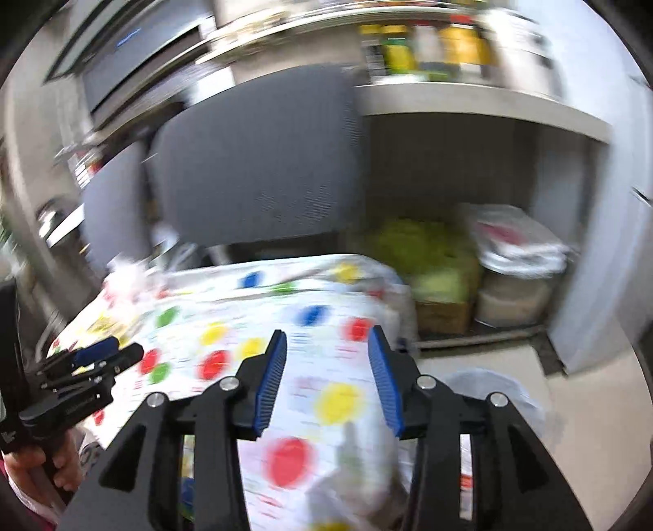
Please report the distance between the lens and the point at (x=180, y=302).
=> About 0.416 metres
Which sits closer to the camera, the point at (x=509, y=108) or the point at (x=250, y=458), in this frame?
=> The point at (x=250, y=458)
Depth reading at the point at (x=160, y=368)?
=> About 0.284 metres
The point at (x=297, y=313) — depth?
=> About 0.343 metres
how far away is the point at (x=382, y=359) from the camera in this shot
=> About 0.095 metres
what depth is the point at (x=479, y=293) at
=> About 0.613 metres
